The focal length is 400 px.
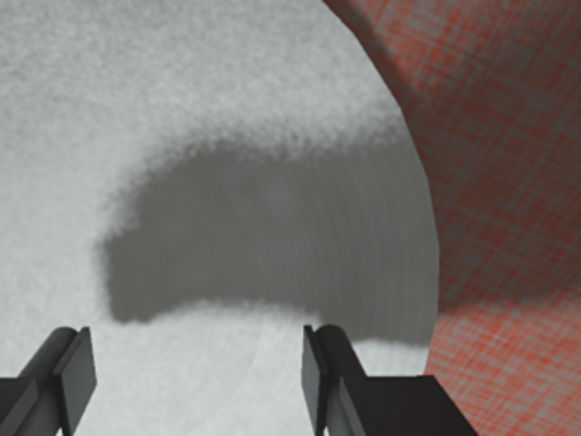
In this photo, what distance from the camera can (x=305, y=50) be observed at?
0.11 m

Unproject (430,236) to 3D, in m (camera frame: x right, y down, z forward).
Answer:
(0.039, 0.006, 0.126)

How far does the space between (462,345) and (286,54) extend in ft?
0.39

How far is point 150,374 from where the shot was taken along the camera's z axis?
0.14 meters

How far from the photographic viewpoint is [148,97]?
0.367 ft

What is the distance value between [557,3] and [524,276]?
0.08 meters

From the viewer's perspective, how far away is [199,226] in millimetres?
128

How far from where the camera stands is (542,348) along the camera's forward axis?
6.32 inches

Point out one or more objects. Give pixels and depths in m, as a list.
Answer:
- plate (67, 178): 0.118 m

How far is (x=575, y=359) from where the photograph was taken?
163 millimetres

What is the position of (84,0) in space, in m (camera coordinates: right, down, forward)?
(-0.055, -0.057, 0.098)

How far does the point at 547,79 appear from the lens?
131 millimetres

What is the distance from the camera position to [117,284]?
0.13m
